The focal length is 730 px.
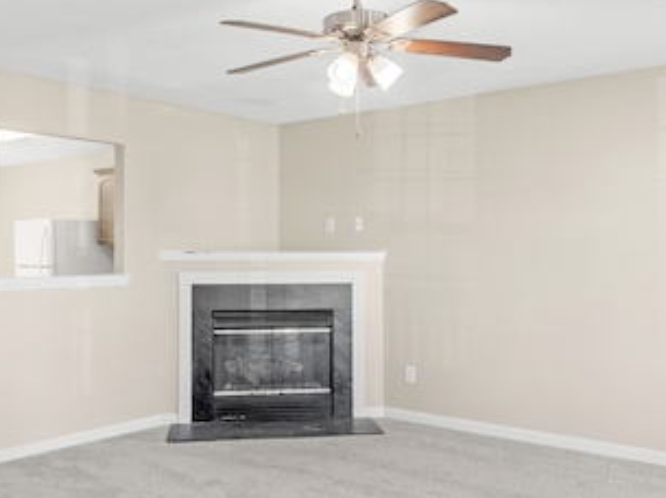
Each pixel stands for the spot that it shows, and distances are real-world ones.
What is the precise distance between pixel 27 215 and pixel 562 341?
618 cm

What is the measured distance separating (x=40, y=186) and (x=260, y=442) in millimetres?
4673

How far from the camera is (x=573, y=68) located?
14.2 ft

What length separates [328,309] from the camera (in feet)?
18.0

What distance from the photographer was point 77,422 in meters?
4.91

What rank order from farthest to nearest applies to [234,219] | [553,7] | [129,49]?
[234,219] → [129,49] → [553,7]

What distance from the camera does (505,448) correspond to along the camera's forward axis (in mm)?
4632

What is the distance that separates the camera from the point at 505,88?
16.0ft

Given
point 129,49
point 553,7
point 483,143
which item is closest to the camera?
point 553,7

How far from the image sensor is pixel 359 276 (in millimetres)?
5499

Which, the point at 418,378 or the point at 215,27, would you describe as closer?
the point at 215,27

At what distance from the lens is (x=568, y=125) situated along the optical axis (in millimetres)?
4628

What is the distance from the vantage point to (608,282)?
4.47 meters

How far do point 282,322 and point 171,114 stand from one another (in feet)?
5.70

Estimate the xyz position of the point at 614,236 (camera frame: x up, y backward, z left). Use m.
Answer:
(0.07, -4.44, -1.75)

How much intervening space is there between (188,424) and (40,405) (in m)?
1.05

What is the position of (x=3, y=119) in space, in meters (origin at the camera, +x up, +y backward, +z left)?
(0.79, -4.55, 1.99)

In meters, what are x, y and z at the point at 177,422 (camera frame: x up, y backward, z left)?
(-1.27, -5.39, 1.12)

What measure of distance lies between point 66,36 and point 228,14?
3.17ft

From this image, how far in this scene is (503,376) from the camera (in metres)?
4.94

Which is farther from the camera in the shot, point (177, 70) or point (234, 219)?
point (234, 219)

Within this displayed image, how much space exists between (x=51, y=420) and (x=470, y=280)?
293cm
